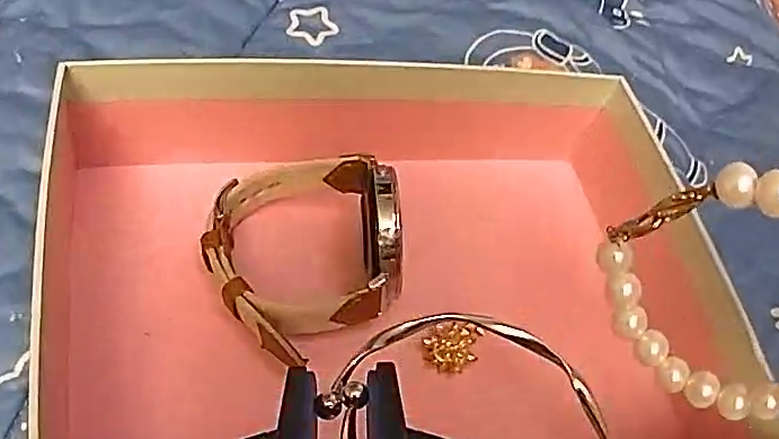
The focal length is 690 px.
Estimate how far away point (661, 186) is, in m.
0.226
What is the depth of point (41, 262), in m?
0.154
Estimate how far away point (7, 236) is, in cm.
20.5
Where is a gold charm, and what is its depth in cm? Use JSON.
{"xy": [450, 344], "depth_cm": 21.7}
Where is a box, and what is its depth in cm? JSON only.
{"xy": [513, 166], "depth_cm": 27.4}
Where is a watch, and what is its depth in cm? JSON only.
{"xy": [362, 176], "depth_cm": 22.3}
